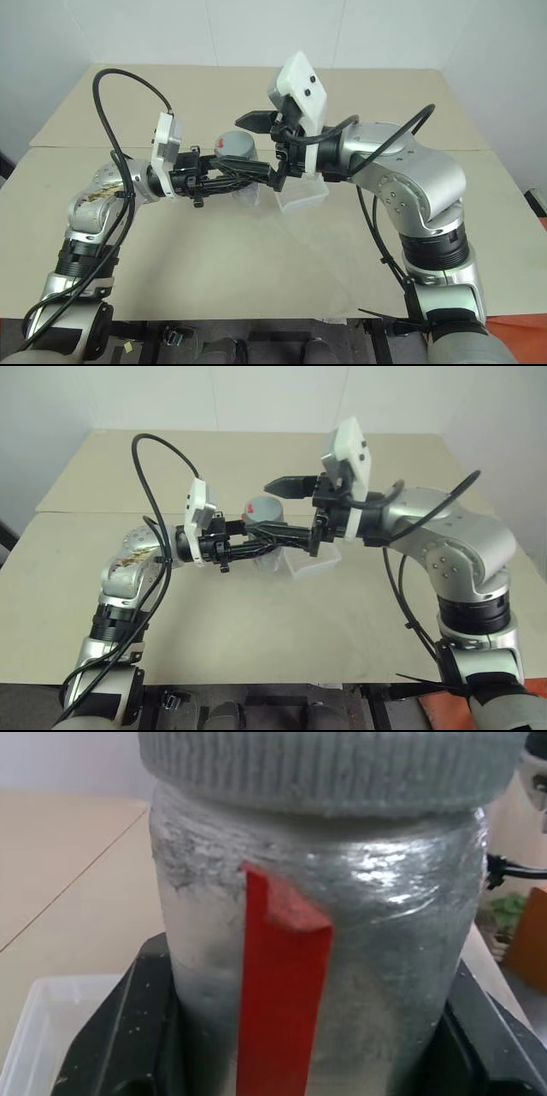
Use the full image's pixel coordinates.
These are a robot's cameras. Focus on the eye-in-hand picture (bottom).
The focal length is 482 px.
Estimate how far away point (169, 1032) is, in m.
0.06
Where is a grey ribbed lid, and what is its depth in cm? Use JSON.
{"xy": [330, 736], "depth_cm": 4.9}
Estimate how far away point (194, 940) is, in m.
0.06
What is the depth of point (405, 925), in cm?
5.6
